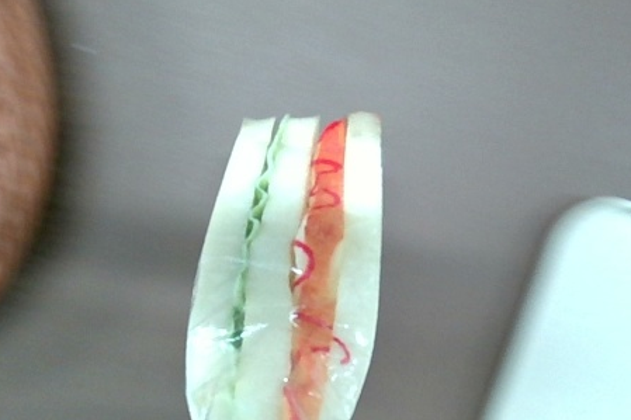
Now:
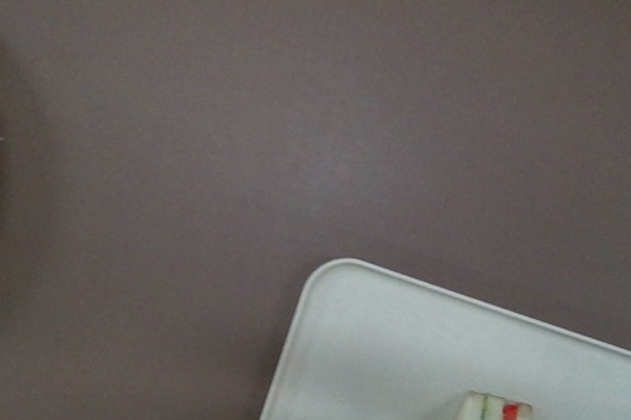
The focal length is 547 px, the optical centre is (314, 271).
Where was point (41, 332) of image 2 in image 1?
hidden
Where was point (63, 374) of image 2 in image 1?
hidden
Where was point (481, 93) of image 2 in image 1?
out of view
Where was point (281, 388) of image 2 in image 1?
[518, 373]
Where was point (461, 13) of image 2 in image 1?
out of view
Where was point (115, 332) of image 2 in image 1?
hidden
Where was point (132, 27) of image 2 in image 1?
out of view
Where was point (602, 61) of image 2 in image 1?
out of view
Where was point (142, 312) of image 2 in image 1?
hidden
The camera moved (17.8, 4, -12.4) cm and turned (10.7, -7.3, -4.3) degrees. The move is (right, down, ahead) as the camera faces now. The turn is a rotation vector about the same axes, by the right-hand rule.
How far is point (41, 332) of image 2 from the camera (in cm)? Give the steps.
In image 1: hidden, so can't triangulate
Depth ≈ 42.7 cm
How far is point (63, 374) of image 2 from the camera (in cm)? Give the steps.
In image 1: hidden, so can't triangulate
Depth ≈ 42.8 cm
